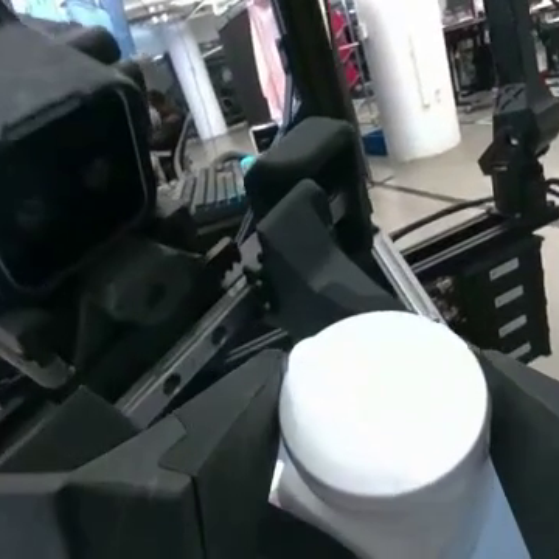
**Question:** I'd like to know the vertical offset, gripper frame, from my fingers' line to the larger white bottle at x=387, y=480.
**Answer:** 0.5cm down.

